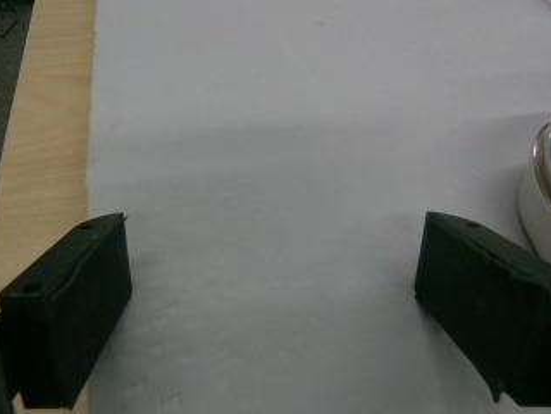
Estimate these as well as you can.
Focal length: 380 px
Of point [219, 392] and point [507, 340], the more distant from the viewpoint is point [219, 392].
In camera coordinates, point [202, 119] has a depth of 133 millimetres.
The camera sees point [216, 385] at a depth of 92 millimetres.
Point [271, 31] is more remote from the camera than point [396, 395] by 77 millimetres.
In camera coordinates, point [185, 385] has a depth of 91 millimetres.
